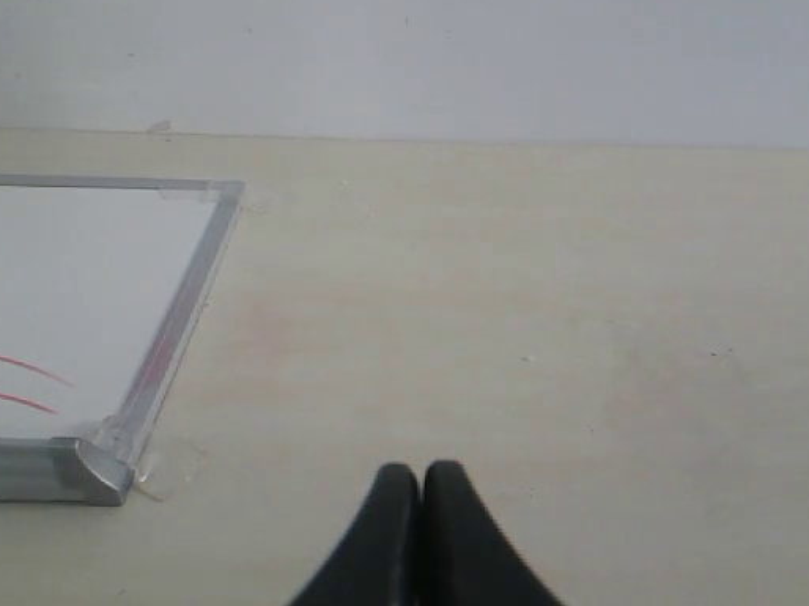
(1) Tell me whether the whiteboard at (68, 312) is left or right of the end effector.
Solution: Left
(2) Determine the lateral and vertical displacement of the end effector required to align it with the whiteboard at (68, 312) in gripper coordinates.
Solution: Left 19.2 cm, down 7.7 cm
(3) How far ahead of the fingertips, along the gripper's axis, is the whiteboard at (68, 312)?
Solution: Approximately 29.9 cm
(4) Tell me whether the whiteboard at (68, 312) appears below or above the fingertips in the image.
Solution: Above
